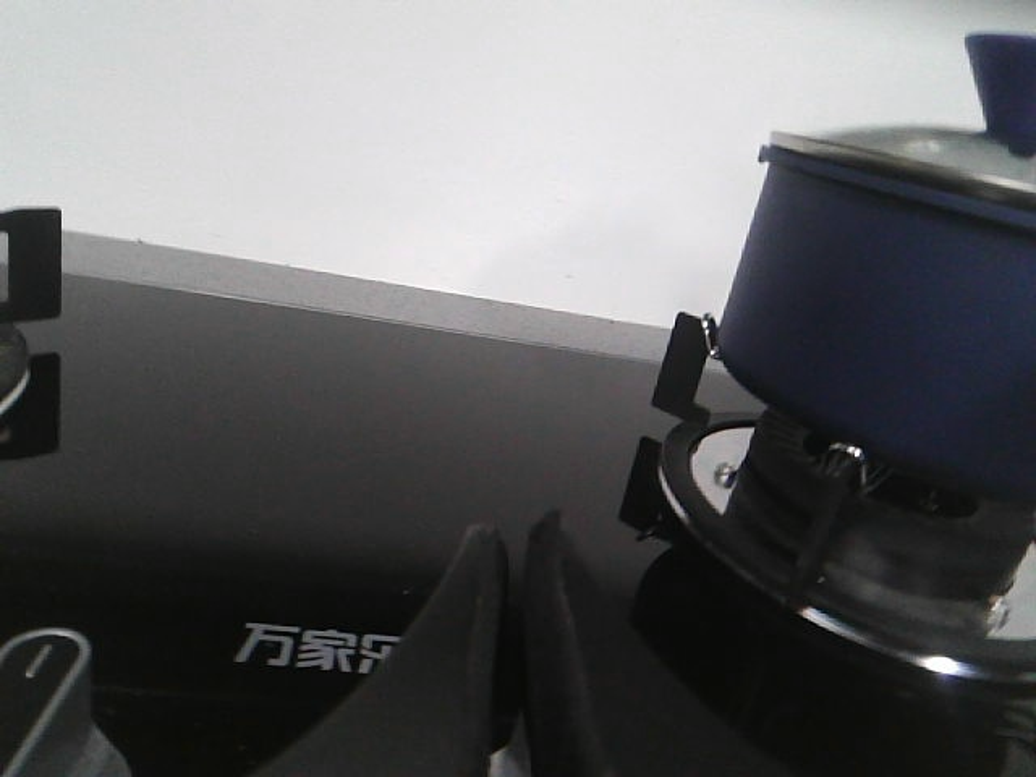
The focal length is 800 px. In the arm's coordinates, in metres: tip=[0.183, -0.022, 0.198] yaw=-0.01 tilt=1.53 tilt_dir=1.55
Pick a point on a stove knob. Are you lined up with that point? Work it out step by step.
Stove knob: at (49, 682)
Where the gripper would land if lowered straight down: below the picture
Offset right in the picture ~ -0.072 m
Offset up in the picture ~ 0.013 m
Picture right, in the arm's axes = (cos(yaw), sin(yaw)) = (cos(-0.01), sin(-0.01)) = (1.000, -0.010)
Picture up, in the arm's axes = (-sin(yaw), cos(yaw)) = (0.010, 1.000)
Move = offset right * picture right + offset up * picture up = -0.072 * (1.000, -0.010) + 0.013 * (0.010, 1.000) = (-0.072, 0.014) m
Goal = tip + move = (0.183, -0.022) + (-0.072, 0.014) = (0.111, -0.008) m
Length of the move = sqrt((-0.072)**2 + 0.014**2) = 0.073 m
Lined up (within 0.02 m)? 0.073 >= 0.02, so no
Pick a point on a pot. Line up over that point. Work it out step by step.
Pot: at (883, 324)
Where the gripper would land if lowered straight down: below the picture
Offset right in the picture ~ 0.113 m
Offset up in the picture ~ 0.133 m
Picture right, in the arm's axes = (cos(yaw), sin(yaw)) = (cos(-0.01), sin(-0.01)) = (1.000, -0.010)
Picture up, in the arm's axes = (-sin(yaw), cos(yaw)) = (0.010, 1.000)
Move = offset right * picture right + offset up * picture up = 0.113 * (1.000, -0.010) + 0.133 * (0.010, 1.000) = (0.114, 0.132) m
Goal = tip + move = (0.183, -0.022) + (0.114, 0.132) = (0.297, 0.110) m
Length of the move = sqrt(0.114**2 + 0.132**2) = 0.174 m
Lined up before moving (within 0.02 m)? 0.174 >= 0.02, so no
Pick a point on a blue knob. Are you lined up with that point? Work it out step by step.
Blue knob: at (1004, 73)
Where the gripper would land if lowered straight down: below the picture
Offset right in the picture ~ 0.149 m
Offset up in the picture ~ 0.188 m
Picture right, in the arm's axes = (cos(yaw), sin(yaw)) = (cos(-0.01), sin(-0.01)) = (1.000, -0.010)
Picture up, in the arm's axes = (-sin(yaw), cos(yaw)) = (0.010, 1.000)
Move = offset right * picture right + offset up * picture up = 0.149 * (1.000, -0.010) + 0.188 * (0.010, 1.000) = (0.151, 0.187) m
Goal = tip + move = (0.183, -0.022) + (0.151, 0.187) = (0.334, 0.165) m
Length of the move = sqrt(0.151**2 + 0.187**2) = 0.240 m
Lined up (within 0.02 m)? 0.240 >= 0.02, so no
